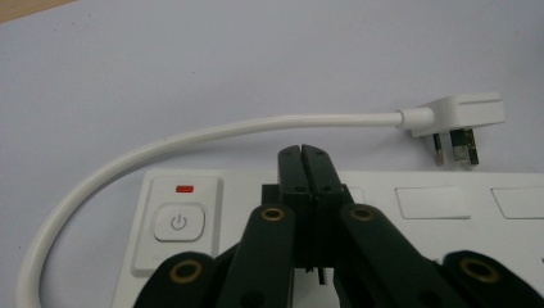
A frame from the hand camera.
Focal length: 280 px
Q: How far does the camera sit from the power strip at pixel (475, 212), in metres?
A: 0.115 m
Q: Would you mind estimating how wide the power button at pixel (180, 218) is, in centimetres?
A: 1.8 cm
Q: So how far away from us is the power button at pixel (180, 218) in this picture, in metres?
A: 0.103 m
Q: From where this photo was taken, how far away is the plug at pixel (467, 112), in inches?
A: 5.3 in
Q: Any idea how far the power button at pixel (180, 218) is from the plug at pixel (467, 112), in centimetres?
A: 14.0 cm
